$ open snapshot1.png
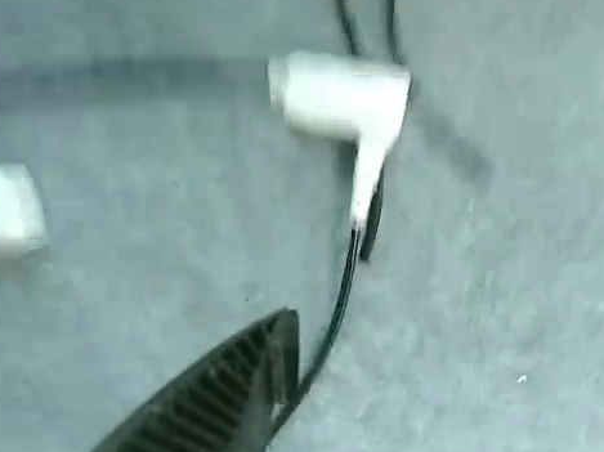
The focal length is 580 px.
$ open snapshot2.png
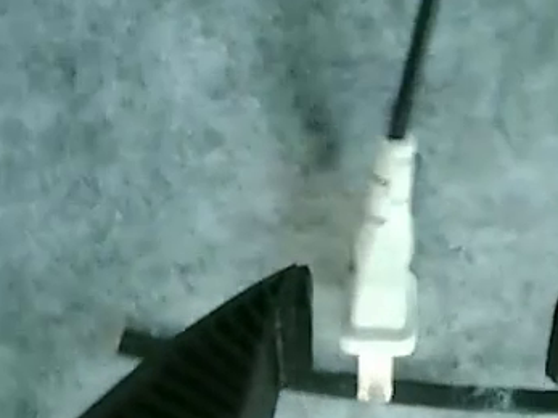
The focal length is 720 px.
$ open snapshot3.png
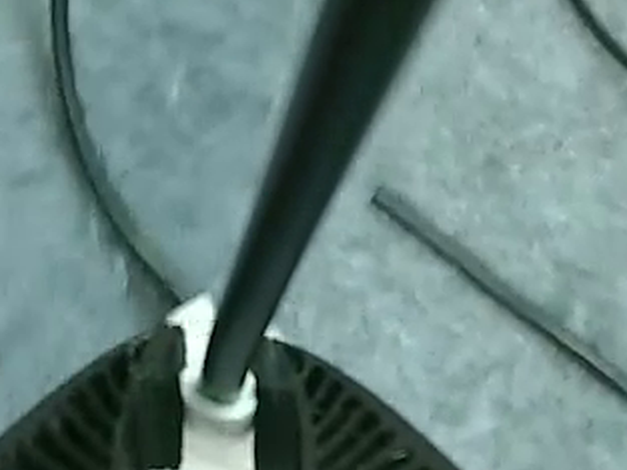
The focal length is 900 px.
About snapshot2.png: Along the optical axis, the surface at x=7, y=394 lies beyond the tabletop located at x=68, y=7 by 0.025m.
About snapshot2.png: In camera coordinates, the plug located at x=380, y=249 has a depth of 0.128m.
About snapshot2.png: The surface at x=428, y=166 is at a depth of 0.138m.
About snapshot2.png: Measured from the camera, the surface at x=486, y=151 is 0.138m away.
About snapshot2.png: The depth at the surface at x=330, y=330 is 0.150m.
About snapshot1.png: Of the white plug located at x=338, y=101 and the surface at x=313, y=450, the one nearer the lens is the white plug located at x=338, y=101.
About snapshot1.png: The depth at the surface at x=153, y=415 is 0.092m.
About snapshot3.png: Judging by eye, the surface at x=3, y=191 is 0.209m from the camera.
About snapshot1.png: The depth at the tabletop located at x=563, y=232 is 0.250m.
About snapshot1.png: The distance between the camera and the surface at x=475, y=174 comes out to 0.252m.
